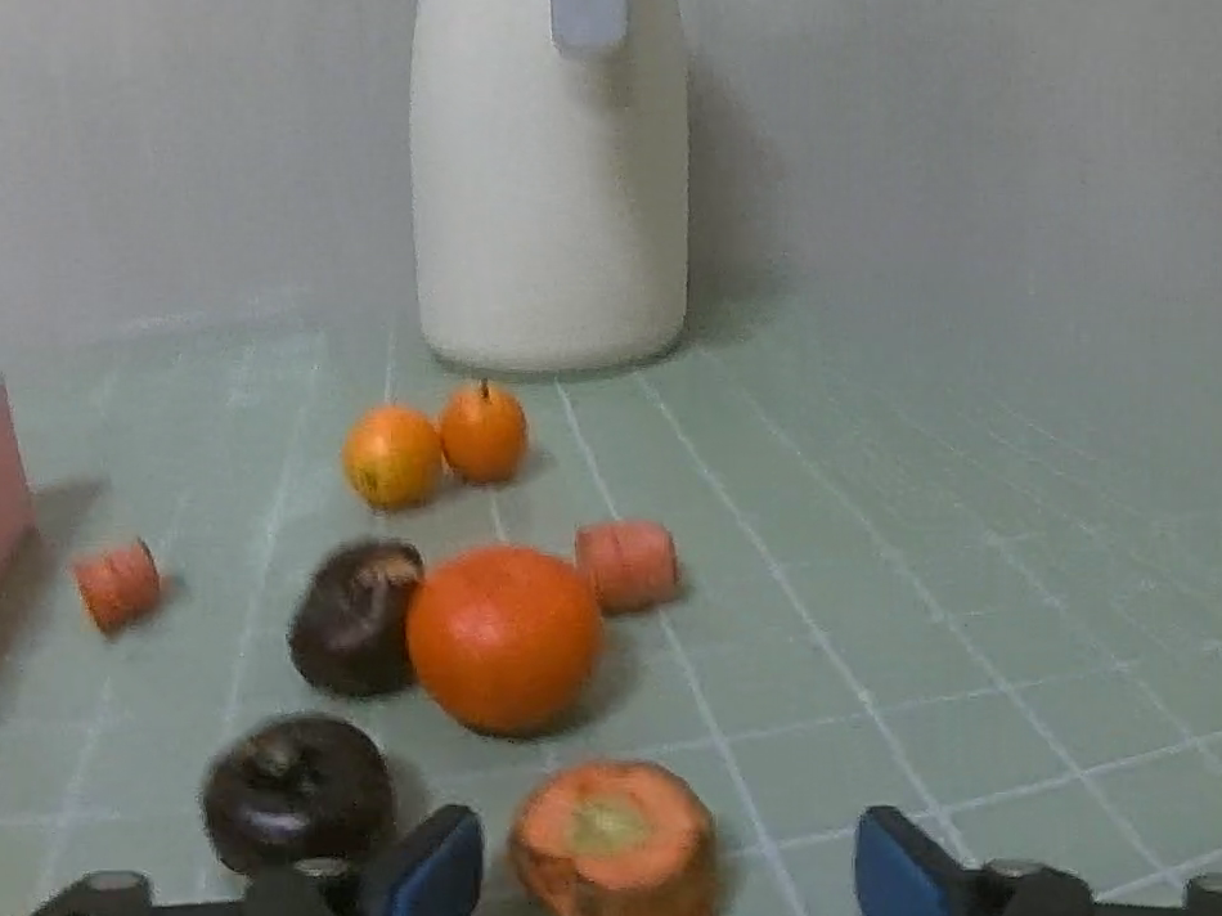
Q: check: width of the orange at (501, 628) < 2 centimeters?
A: no
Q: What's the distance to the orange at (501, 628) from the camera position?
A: about 18.7 centimeters
